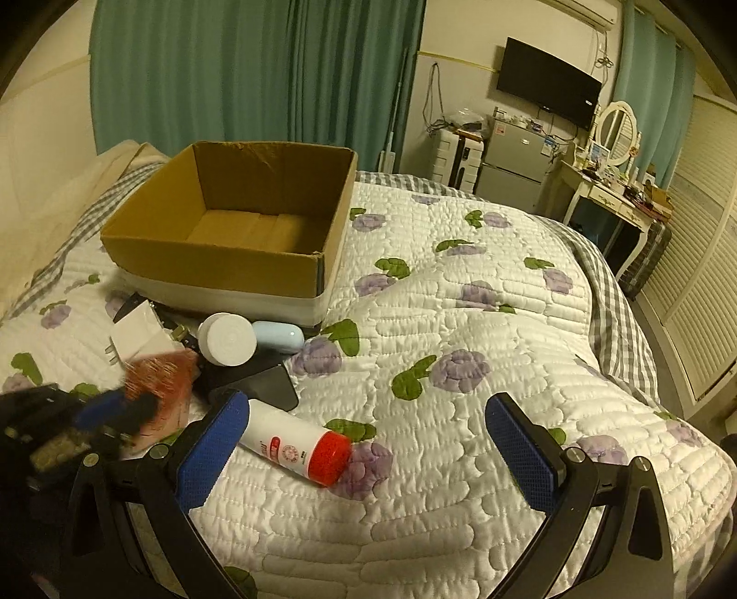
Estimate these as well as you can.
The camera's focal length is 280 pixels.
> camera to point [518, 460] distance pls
Approx. 2.8 inches
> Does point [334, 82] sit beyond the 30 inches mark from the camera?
Yes
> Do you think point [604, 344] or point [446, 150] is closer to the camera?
Point [604, 344]
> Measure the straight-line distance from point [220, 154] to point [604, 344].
Approx. 20.5 inches
